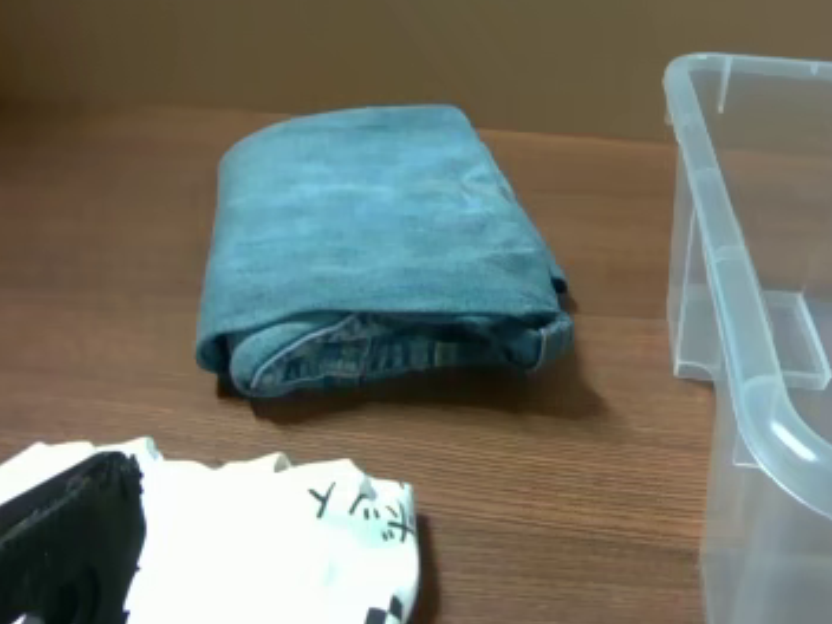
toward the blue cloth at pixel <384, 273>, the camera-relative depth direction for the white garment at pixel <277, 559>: farther
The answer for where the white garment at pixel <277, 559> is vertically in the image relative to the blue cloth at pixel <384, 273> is down.
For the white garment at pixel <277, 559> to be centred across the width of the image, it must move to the right.
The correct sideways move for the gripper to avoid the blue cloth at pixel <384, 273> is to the right.
